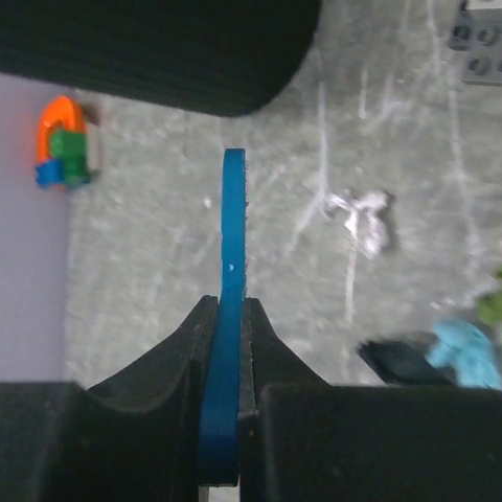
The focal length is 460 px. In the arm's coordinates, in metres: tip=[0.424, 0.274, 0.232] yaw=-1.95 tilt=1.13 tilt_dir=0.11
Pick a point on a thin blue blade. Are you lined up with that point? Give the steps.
Thin blue blade: pixel (217, 441)
Where the gripper would land, going straight down: (470, 288)
Offset right in the picture ≈ 0.037 m, after correcting for the viewing angle (in raw pixels, the point is left of the landing spot)
Offset up in the picture ≈ -0.024 m
Picture right, in the arm's axes = (cos(yaw), sin(yaw)) = (cos(-1.95), sin(-1.95)) = (-0.370, -0.929)
Picture up, in the arm's axes = (-sin(yaw), cos(yaw)) = (0.929, -0.370)
Move = offset right · picture right + offset up · picture up = 0.037 · (-0.370, -0.929) + (-0.024) · (0.929, -0.370) = (-0.036, -0.025) m
Target = tip + move = (0.424, 0.274) + (-0.036, -0.025) = (0.388, 0.249) m
Length of the move = √((-0.036)² + (-0.025)²) = 0.044 m
Lined up (within 0.02 m)? 0.044 ≥ 0.02, so no
